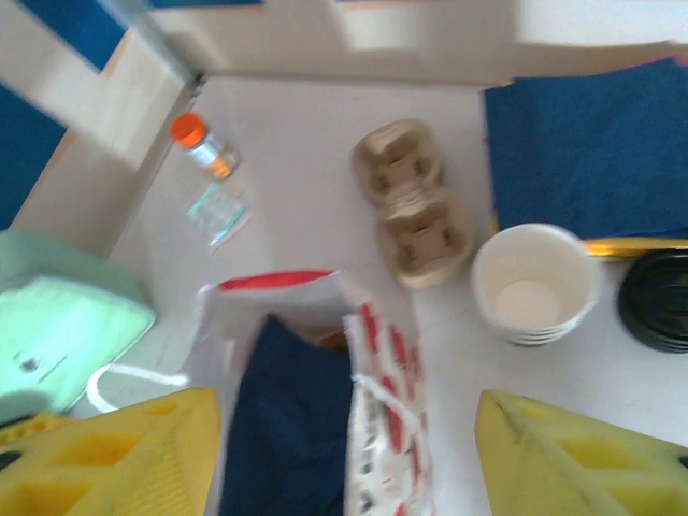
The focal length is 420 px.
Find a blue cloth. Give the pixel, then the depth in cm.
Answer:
(581, 139), 45.1 cm

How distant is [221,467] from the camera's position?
30.2 centimetres

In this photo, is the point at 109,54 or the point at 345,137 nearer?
the point at 345,137

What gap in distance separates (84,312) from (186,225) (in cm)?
21.7

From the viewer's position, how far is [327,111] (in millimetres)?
680

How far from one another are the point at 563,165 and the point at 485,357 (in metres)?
0.224

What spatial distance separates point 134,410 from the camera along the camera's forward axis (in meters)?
0.078

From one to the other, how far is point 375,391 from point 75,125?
71.3cm

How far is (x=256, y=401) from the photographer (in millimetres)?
353

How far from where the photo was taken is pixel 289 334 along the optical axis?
0.401m

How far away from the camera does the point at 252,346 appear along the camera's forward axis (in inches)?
14.39

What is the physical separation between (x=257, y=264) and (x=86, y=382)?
1.011ft

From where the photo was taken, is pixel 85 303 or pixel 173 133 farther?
pixel 173 133

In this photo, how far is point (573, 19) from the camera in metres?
0.476

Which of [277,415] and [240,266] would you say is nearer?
[277,415]

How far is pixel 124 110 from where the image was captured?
30.28 inches

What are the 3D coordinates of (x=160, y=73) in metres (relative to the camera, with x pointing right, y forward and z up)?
(-0.353, 0.816, 0.359)

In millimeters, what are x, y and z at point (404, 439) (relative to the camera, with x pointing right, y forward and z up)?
(46, 310, -134)
